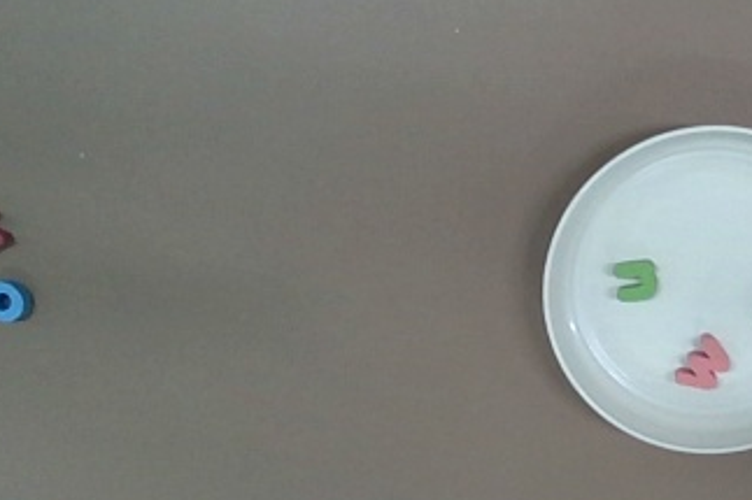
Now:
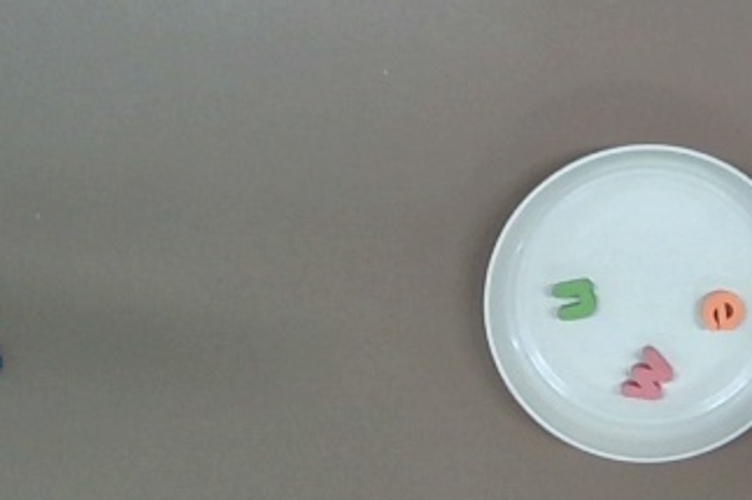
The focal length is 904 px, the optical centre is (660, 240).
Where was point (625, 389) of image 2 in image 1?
[679, 376]
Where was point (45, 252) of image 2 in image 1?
[86, 193]
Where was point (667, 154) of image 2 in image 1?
[742, 137]
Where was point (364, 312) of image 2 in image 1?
[415, 279]
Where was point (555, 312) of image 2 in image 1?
[614, 293]
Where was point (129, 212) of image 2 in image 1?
[177, 158]
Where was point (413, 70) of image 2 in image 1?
[485, 30]
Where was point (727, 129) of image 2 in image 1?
out of view
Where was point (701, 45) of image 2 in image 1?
out of view
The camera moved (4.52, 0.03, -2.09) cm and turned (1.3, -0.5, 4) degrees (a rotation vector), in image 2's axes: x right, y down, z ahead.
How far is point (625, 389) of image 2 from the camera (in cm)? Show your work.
In image 1: (679, 376)
Lens distortion: small
With the camera's turn undone = (679, 376) rotated by (-1.3, 0.5, -4) degrees = (697, 395)
Parallax in x = 697 - 625 = 72 px
Pixels from centre = 697 - 660 = 37 px
Depth = (focal length × move right - pixels from centre × move ahead) / parallax = (904 × 4.52 - 37 × (-2.09)) / 72 = (4086.08 - (-77.33)) / 72 = 4163.41 / 72 = 57.8 cm
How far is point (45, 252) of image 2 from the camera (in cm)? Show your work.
In image 1: (86, 193)
Lens distortion: too large to triangulate
Depth ≈ 55.4 cm
